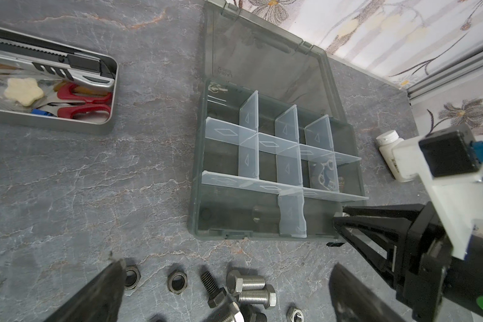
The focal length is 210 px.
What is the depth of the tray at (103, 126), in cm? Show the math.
Physical size ≈ 9.3 cm
Edge pixels: (12, 124), (23, 33)
Size in the image = √((23 − 12)² + (124 − 33)²) = 92 px
Depth = focal length × physical size / size in the image = 210 × 9.3 / 92 = 21.2 cm
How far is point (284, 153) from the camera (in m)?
0.328
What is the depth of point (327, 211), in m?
0.366
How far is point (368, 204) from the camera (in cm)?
42.3
